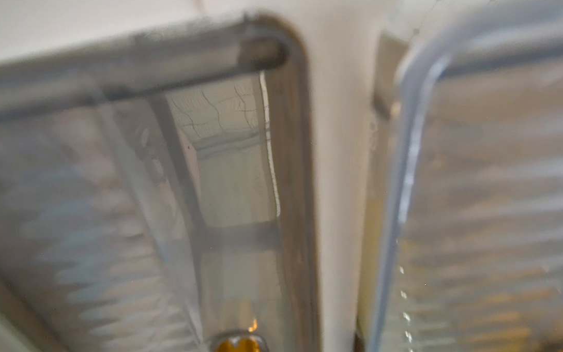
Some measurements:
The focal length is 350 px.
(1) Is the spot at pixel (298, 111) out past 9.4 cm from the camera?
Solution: No.
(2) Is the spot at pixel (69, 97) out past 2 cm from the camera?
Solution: Yes.
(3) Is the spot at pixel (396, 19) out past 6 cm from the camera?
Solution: No.
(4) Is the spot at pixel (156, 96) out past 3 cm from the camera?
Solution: Yes.
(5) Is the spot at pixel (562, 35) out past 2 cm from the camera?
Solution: Yes.
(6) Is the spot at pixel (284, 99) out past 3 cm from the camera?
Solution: Yes.
